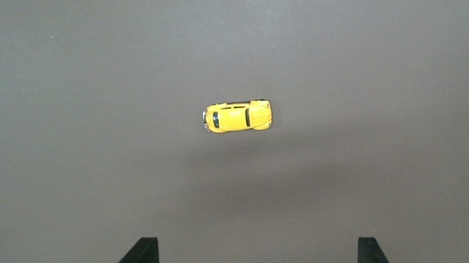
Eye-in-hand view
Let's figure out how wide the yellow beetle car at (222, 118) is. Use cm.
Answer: About 4.5 cm
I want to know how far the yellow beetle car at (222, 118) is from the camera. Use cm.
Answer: About 53.1 cm
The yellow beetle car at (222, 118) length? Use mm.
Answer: About 109 mm
